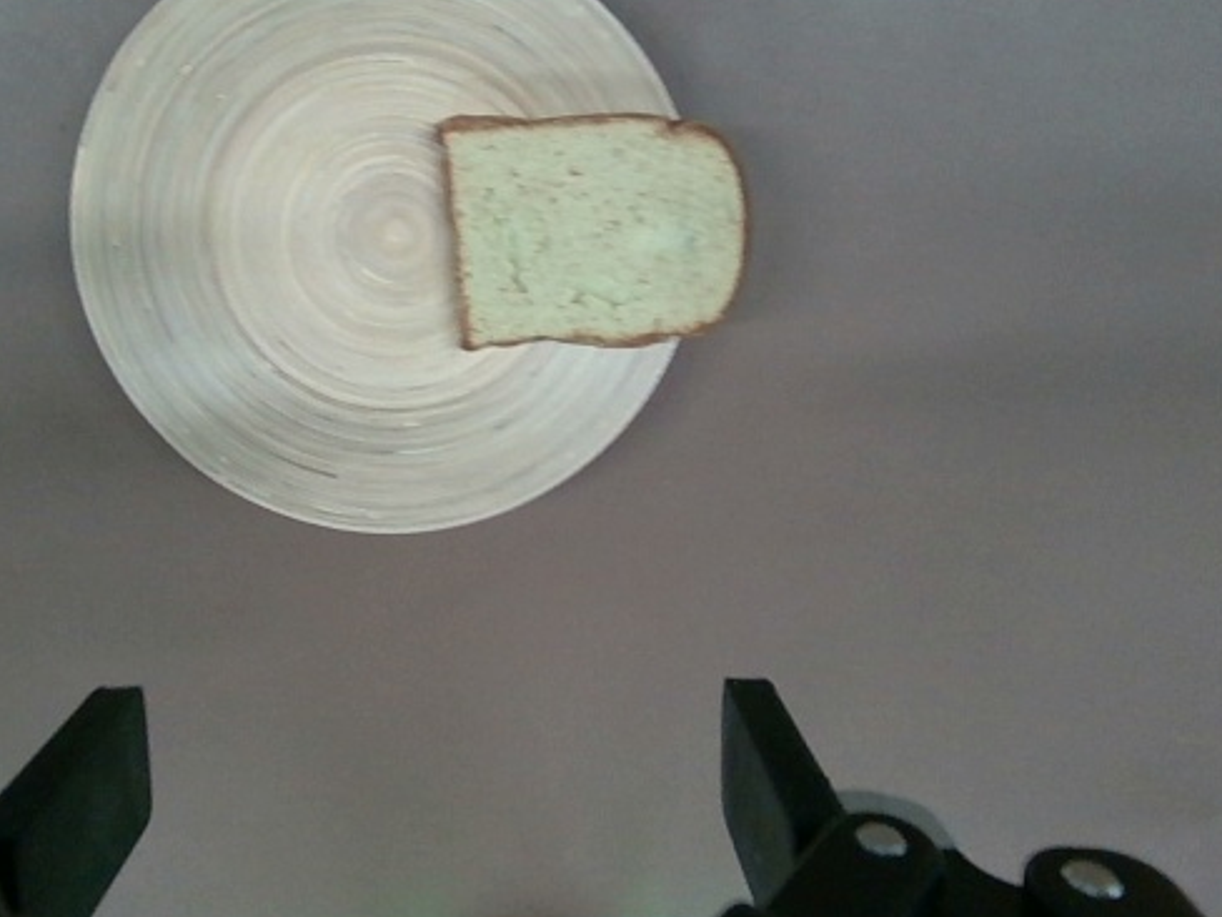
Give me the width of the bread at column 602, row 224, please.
140 millimetres
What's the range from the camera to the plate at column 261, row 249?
500 millimetres
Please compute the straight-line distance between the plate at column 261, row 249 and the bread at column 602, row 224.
175 millimetres
